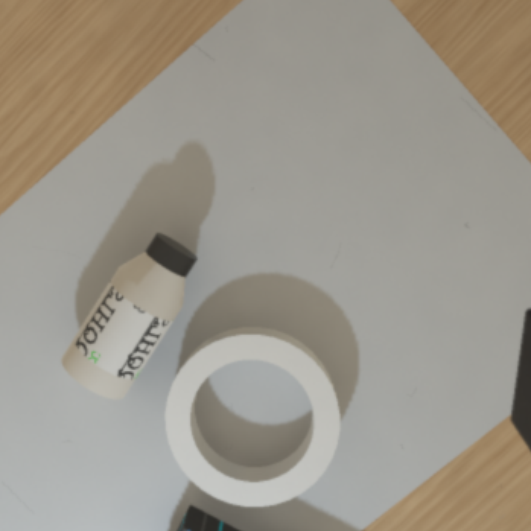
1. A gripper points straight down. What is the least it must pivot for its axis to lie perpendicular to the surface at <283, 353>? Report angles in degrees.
0
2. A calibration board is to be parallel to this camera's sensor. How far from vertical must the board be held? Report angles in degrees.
84
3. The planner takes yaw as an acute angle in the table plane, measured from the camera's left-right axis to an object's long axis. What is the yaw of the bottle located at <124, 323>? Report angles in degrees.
57
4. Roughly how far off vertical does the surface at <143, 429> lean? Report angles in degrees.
90
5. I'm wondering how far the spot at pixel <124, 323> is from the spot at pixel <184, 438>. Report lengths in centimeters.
9
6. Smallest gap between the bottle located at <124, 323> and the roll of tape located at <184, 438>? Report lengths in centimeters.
2
